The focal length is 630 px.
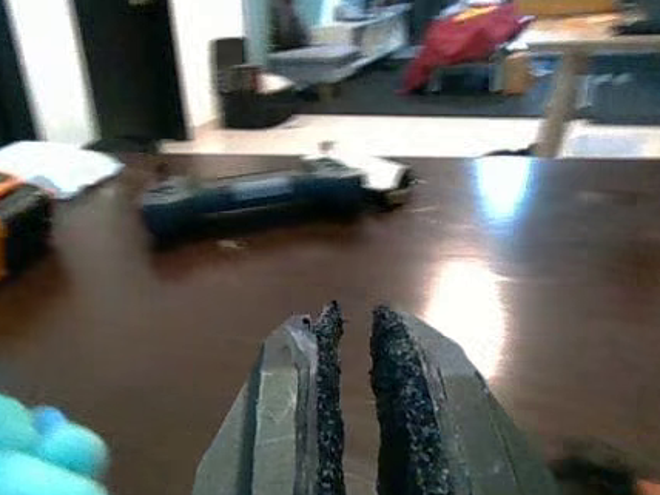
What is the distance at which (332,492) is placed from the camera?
7.1 cm

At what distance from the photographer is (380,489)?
0.305 feet

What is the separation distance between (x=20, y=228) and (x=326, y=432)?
49.0 cm

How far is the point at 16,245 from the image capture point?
49.2 cm

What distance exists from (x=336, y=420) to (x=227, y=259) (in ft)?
1.392

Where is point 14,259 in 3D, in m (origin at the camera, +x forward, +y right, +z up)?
(0.493, -0.257, -0.010)

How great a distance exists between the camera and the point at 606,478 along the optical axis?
0.248 meters

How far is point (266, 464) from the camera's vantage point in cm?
7.3

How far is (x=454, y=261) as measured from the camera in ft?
1.532

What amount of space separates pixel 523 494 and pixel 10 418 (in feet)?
0.563

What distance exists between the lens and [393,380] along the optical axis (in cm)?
9.4

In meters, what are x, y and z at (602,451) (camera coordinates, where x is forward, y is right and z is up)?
(0.265, 0.112, -0.084)

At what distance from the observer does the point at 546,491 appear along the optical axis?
74 millimetres

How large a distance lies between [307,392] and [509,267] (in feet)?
1.271

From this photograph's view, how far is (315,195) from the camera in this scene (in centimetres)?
56.4

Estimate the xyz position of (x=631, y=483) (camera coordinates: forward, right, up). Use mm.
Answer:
(245, 115, -90)

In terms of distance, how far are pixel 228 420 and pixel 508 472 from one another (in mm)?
36
